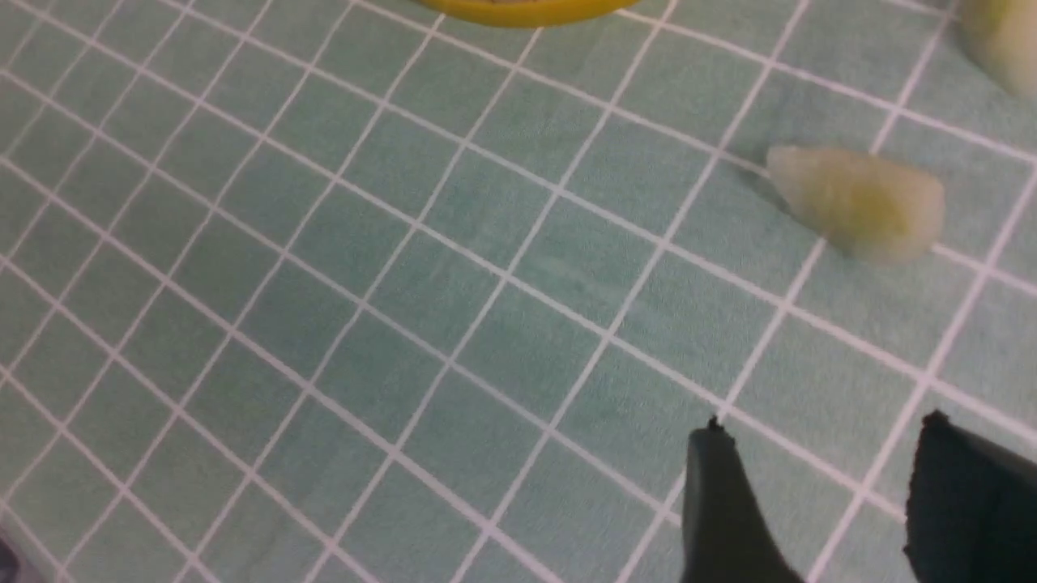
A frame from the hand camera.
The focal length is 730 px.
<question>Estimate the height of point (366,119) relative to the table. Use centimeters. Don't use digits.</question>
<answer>Zero centimetres</answer>
